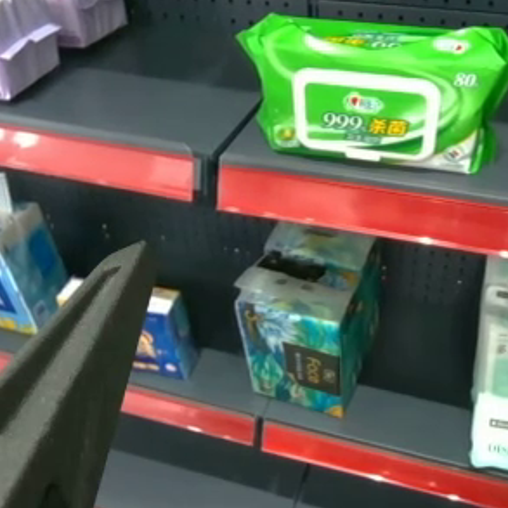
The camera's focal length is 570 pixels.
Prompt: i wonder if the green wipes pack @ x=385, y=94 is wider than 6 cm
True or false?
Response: true

